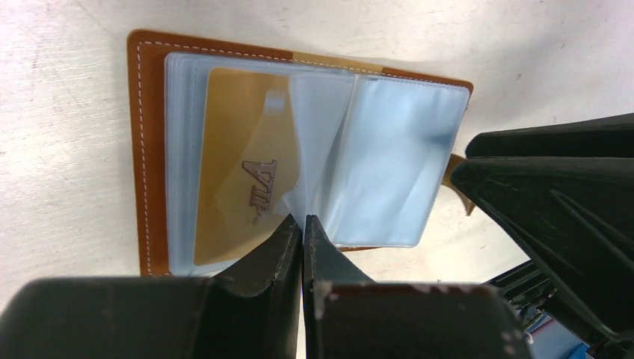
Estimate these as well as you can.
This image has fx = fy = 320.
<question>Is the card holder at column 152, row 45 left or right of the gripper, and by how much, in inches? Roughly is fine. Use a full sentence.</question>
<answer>The left-right offset of the card holder at column 152, row 45 with respect to the end effector is 2 in left.</answer>
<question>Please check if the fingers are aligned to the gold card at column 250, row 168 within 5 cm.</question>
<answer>yes</answer>
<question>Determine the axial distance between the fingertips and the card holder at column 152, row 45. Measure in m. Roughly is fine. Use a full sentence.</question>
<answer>For the fingertips to be even with the card holder at column 152, row 45, the arm must advance 0.02 m.</answer>
